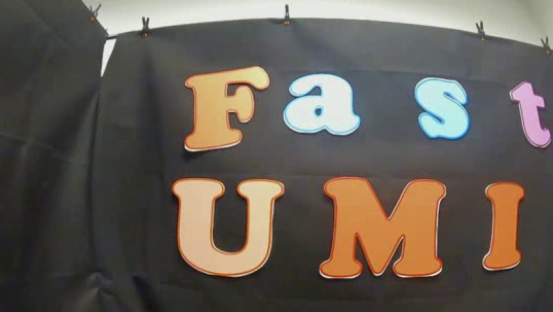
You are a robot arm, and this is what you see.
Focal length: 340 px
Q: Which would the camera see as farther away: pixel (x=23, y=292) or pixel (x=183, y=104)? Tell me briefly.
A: Pixel (x=183, y=104) is the farther one.
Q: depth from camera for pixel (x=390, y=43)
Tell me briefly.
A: 97.9 cm or so.
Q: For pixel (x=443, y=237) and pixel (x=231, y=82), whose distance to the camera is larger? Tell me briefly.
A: The more distant is pixel (x=231, y=82).
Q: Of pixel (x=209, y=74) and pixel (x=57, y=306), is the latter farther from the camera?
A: no
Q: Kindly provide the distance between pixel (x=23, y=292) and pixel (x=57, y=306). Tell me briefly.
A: It's about 13.9 cm.
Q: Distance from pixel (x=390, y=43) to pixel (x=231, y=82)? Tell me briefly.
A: I'd say 53.4 cm.
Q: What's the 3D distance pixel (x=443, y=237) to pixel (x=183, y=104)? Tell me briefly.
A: 87.8 cm or so.
